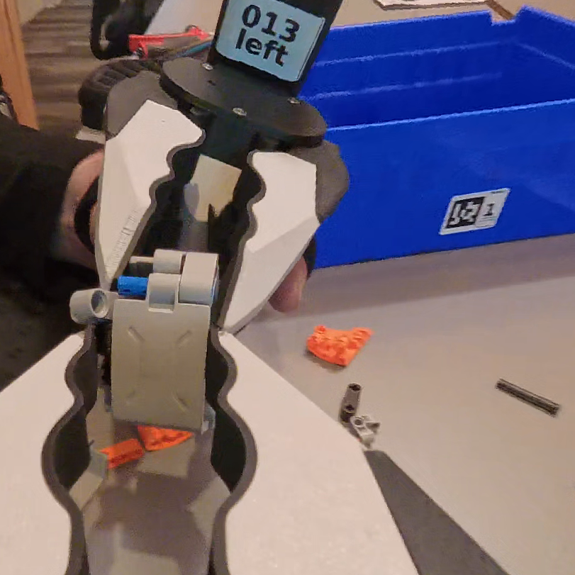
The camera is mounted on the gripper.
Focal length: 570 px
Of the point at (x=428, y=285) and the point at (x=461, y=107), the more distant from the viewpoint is the point at (x=461, y=107).
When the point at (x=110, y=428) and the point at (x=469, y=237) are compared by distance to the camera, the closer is the point at (x=110, y=428).
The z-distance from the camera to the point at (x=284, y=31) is 26 centimetres.
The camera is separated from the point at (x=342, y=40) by 56 centimetres.
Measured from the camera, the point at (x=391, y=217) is 42 centimetres away.
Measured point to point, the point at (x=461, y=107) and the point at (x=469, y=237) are 21 centimetres apart.
